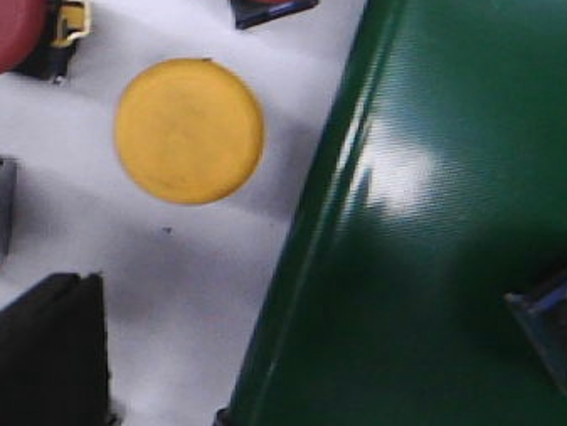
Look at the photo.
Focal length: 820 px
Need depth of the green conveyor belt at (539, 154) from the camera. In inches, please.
~8.8 in

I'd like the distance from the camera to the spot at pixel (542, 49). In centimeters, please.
~22.0 cm

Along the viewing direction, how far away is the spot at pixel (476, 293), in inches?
~9.0 in

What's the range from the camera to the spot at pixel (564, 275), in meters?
~0.225 m

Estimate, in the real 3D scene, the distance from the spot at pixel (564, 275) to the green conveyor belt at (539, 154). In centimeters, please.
~3.4 cm

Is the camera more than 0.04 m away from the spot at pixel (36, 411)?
Yes

